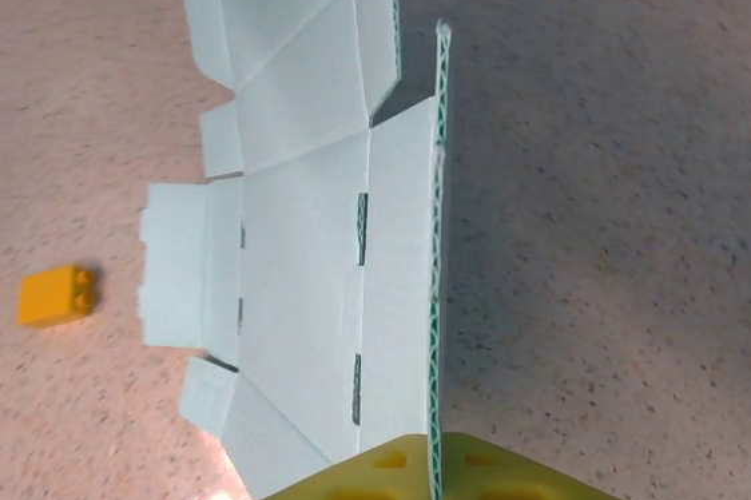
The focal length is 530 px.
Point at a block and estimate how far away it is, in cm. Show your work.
Location: (58, 294)
Edge pixels: (49, 270), (63, 323)
Span in pixels = √((63 - 49)² + (323 - 270)²) = 55 px
True span ≈ 3.5 cm
Distance from the camera = focal length × true span / span in pixels = 530 × 3.5 / 55 = 33.7 cm
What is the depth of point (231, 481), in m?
0.277
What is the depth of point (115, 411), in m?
0.304
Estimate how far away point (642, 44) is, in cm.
30.8
